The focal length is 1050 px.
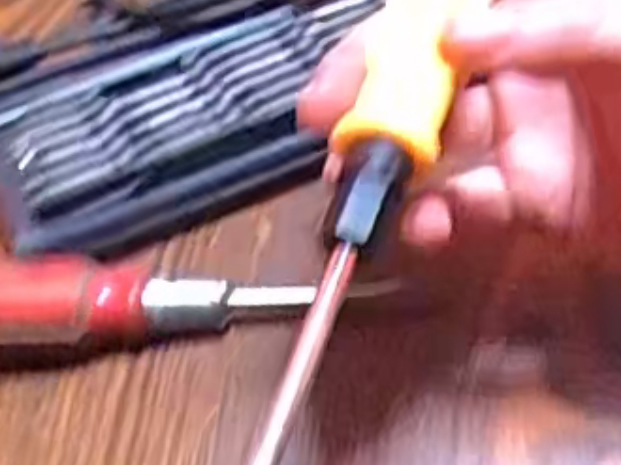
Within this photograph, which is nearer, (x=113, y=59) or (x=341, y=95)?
(x=341, y=95)

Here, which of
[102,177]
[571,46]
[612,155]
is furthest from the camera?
[102,177]

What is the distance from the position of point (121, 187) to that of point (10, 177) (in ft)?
0.115

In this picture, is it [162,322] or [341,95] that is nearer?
[341,95]

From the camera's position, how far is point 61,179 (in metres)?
0.305

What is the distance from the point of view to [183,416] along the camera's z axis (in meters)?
0.265

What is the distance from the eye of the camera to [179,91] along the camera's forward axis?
0.328 metres

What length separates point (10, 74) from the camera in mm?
343

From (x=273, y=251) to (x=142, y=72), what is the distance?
79mm

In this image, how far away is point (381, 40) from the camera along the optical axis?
0.745 ft

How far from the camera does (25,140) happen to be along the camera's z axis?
31.8 centimetres

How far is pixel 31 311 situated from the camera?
10.42 inches

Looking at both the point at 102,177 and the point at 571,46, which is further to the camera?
the point at 102,177

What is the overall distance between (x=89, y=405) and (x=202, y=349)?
3.2cm

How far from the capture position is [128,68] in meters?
0.340

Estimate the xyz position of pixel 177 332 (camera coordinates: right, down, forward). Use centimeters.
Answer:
(-3.5, 2.6, 27.6)

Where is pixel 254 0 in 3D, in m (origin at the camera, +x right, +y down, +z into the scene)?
(-0.019, -0.079, 0.354)

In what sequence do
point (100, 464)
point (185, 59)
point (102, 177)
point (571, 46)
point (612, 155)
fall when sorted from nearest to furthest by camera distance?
point (571, 46) → point (612, 155) → point (100, 464) → point (102, 177) → point (185, 59)

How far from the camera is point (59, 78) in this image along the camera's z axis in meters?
0.342

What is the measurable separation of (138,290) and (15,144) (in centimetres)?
7.6

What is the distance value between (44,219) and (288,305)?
0.077 meters

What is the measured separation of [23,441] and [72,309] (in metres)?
0.035

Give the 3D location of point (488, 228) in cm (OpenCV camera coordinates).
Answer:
(4.1, -0.1, 24.7)
